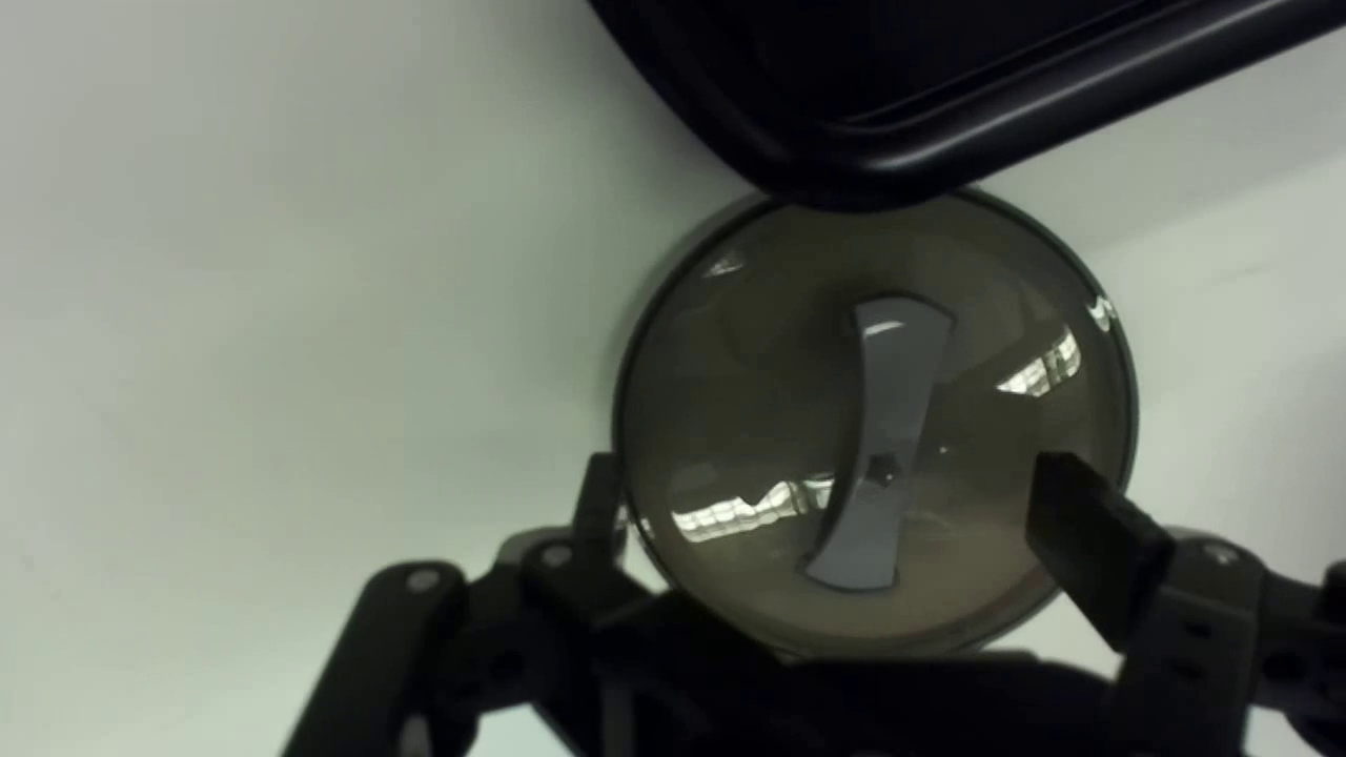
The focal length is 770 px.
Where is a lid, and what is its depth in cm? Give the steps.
Pixel: (758, 400)
Edge pixels: (613, 441), (1137, 411)
Size in pixels = √((1137 − 613)² + (441 − 411)²) = 525 px
Actual size ≈ 11.5 cm
Distance from the camera = focal length × actual size ÷ size in pixels = 770 × 11.5 ÷ 525 = 16.9 cm
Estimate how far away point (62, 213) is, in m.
0.17
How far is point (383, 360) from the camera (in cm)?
17.4
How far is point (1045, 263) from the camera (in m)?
0.16
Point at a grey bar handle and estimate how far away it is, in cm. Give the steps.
Pixel: (888, 420)
Edge pixels: (842, 589), (908, 297)
Size in pixels = √((908 − 842)² + (589 − 297)²) = 299 px
Actual size ≈ 6.9 cm
Distance from the camera = focal length × actual size ÷ size in pixels = 770 × 6.9 ÷ 299 = 17.8 cm
